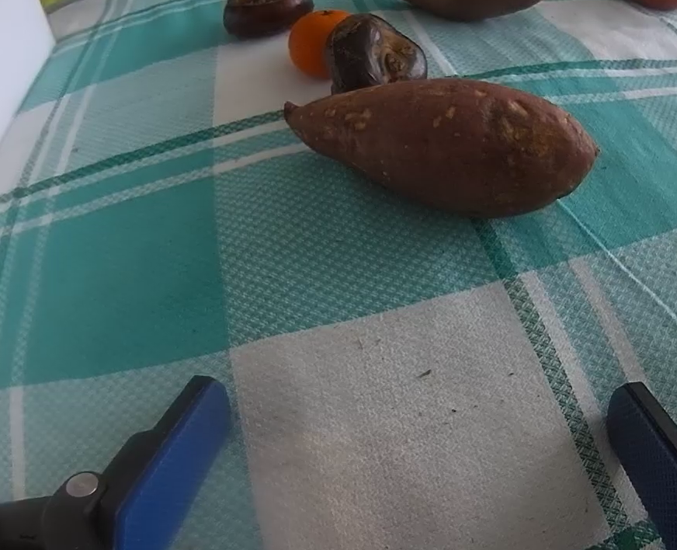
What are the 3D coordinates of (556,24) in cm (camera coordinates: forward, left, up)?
(21.1, -11.3, 13.5)

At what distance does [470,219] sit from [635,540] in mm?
103

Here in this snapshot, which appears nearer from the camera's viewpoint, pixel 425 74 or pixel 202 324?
pixel 202 324

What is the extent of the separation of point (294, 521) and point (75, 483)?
0.05m

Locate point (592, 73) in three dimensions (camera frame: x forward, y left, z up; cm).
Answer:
(18.3, -11.4, 9.3)

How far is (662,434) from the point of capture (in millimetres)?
75

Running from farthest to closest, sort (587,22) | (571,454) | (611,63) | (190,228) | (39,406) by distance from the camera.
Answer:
(587,22), (611,63), (190,228), (39,406), (571,454)

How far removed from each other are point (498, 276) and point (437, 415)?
0.04m

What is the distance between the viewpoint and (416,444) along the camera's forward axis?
0.11 metres

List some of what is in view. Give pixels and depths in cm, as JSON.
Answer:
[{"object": "large sweet potato", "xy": [443, 145], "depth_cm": 12.2}, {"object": "dark fruit", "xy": [372, 50], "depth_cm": 15.5}]

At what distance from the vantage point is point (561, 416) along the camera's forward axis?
0.342ft

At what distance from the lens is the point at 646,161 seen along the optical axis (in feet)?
0.49

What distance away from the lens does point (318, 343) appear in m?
0.12

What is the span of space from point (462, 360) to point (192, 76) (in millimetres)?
183

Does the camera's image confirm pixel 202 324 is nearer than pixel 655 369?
No

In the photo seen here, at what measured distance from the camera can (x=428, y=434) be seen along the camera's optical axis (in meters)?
0.11

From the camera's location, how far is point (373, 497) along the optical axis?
0.331 ft

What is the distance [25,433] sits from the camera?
0.391ft
